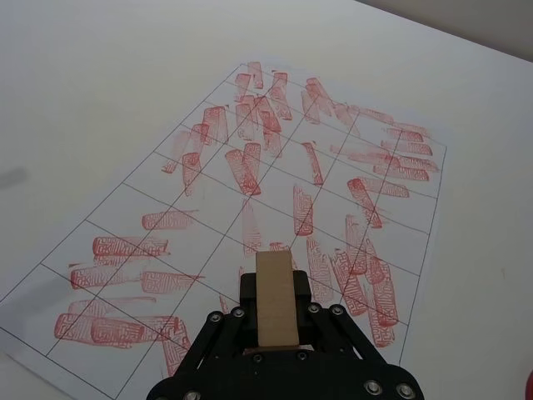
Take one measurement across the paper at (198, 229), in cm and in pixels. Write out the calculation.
Physical size ≈ 24.0 cm
Opposite edges: (53, 250), (437, 196)
Size in pixels = √((437 - 53)² + (250 - 196)²) = 388 px
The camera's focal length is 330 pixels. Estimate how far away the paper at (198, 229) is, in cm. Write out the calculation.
Depth = focal length × physical size / size in pixels = 330 × 24.0 / 388 = 20.4 cm
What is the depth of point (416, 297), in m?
0.187
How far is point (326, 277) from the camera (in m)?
0.191
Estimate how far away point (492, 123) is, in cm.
26.9
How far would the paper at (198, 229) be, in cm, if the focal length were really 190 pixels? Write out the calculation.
Depth = focal length × physical size / size in pixels = 190 × 24.0 / 388 = 11.8 cm
